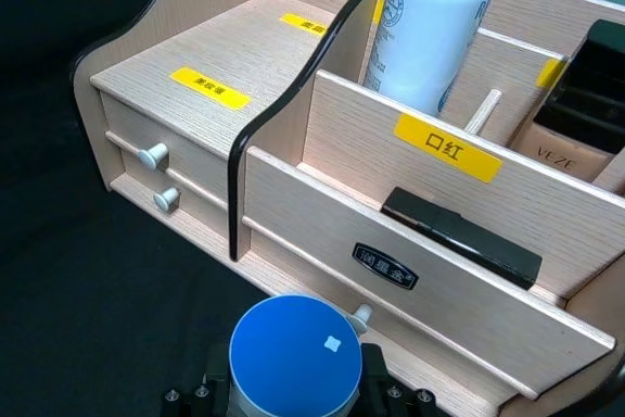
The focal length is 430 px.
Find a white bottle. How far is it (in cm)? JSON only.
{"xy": [435, 5], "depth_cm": 17.4}
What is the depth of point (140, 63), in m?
0.248
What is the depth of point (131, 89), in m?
0.232
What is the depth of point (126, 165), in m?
0.286
